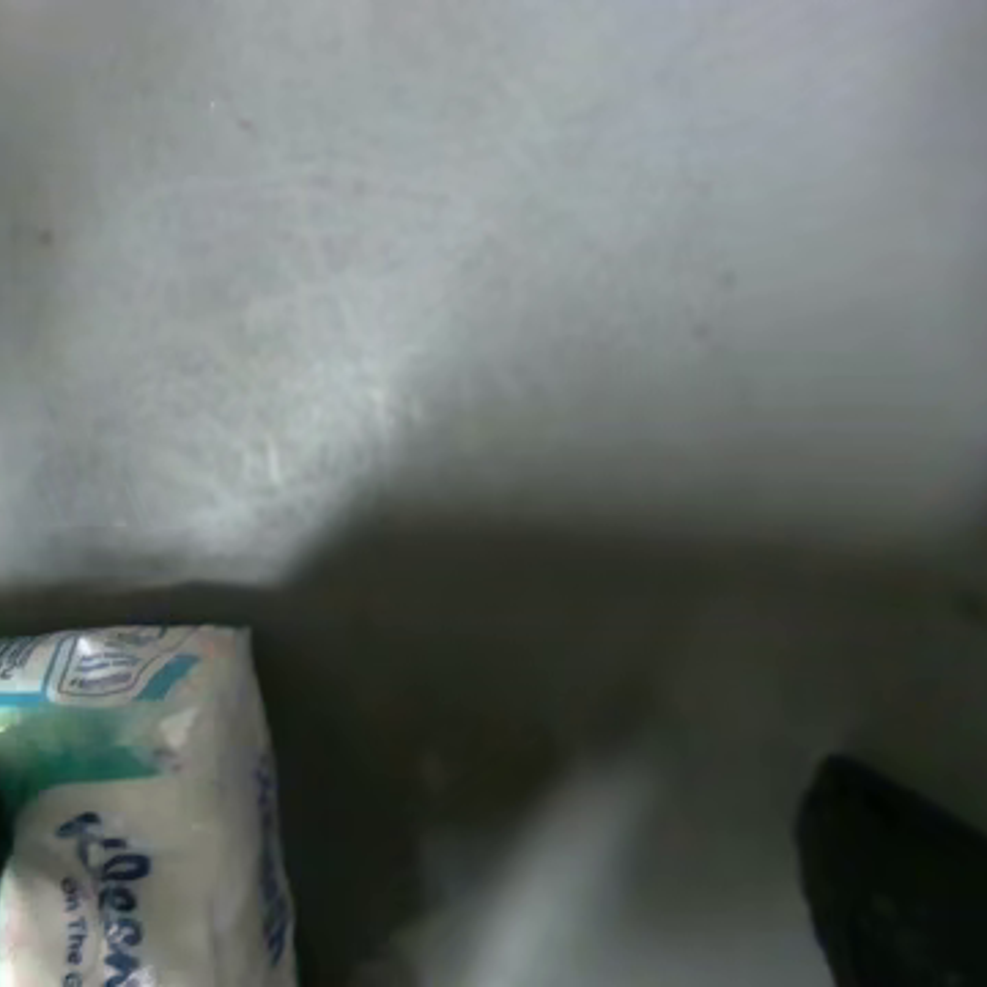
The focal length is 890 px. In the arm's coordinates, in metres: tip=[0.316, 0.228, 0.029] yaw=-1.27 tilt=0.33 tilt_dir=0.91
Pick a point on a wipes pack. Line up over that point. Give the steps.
Wipes pack: pixel (111, 722)
Spot straight below the gripper: (402, 772)
Gap right in the picture ≈ -0.025 m
Gap up in the picture ≈ 0.013 m
Picture right, in the arm's axes = (cos(yaw), sin(yaw)) = (cos(-1.27), sin(-1.27)) = (0.296, -0.955)
Picture up, in the arm's axes = (-sin(yaw), cos(yaw)) = (0.955, 0.296)
Move = gap right × picture right + gap up × picture up = -0.025 × (0.296, -0.955) + 0.013 × (0.955, 0.296) = (0.005, 0.028) m
Goal = tip + move = (0.316, 0.228) + (0.005, 0.028) = (0.321, 0.256) m
Length of the move = √(0.005² + 0.028²) = 0.028 m
Lined up already (within 0.02 m)? 0.028 ≥ 0.02, so no
